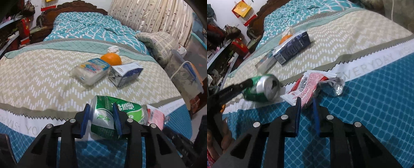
Tell me how far into the scene the red wrapper at column 307, row 85 sits, measured from the camera. Use millimetres.
157

If you measured from the camera, would the point at column 331, row 7 or the point at column 239, row 60 be closer?
point at column 331, row 7

Kindly provide the distance between the point at column 266, row 12 and the red wrapper at column 307, row 85. Use millimetres.
2235

How far is the point at column 237, row 55 located from the point at column 331, row 7 in millimetres?
1919

The point at column 255, row 42 — depth in millimetres?
1481

What's the depth of the point at column 266, row 12 in this frame in millimetres?
1382

